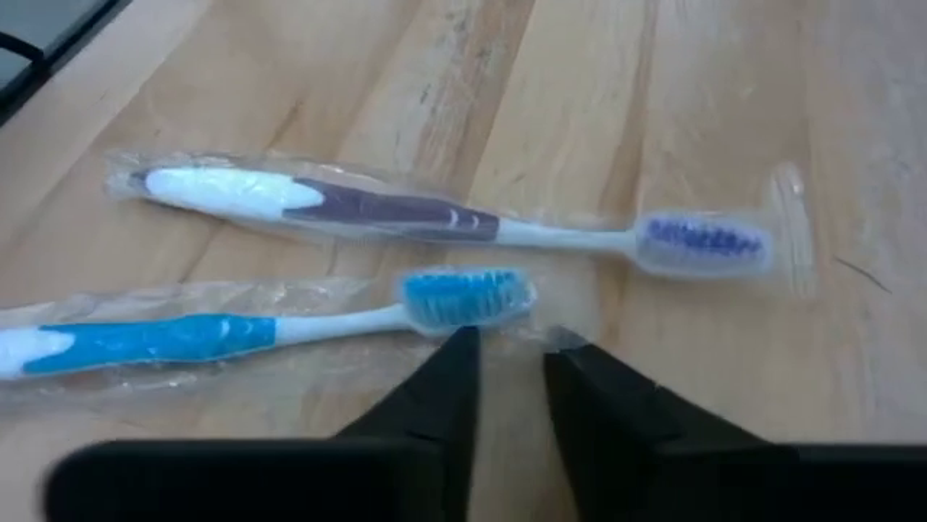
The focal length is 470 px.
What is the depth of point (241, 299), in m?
0.129
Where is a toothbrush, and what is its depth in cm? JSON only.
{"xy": [684, 245], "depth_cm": 11.4}
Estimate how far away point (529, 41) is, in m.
0.174
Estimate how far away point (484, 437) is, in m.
0.105
